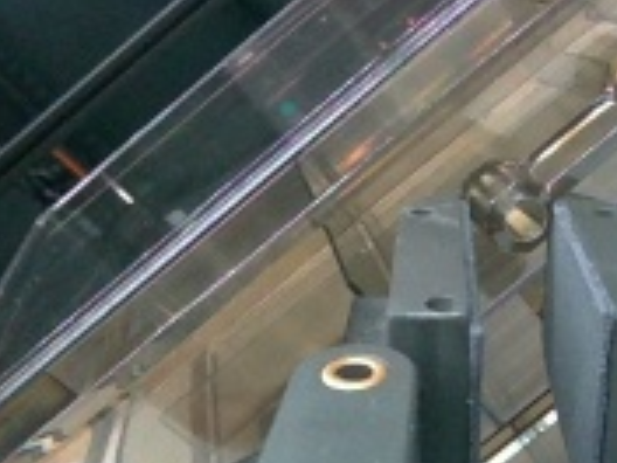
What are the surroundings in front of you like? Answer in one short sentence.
There are clear, shiny panels with a dark area at the upper left and tan surfaces beyond.

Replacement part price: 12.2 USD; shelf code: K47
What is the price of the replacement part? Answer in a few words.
12.2 USD

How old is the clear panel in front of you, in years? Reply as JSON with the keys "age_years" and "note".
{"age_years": null, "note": "The photo can't show how old the panel is."}

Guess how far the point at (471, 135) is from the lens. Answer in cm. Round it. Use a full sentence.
Along the camera's viewing axis, the point at (471, 135) is 11 cm out.

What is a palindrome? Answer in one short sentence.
A palindrome is a word or phrase that reads the same forwards and backwards.

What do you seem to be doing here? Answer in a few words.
Reaching for or gripping a shiny metal fitting

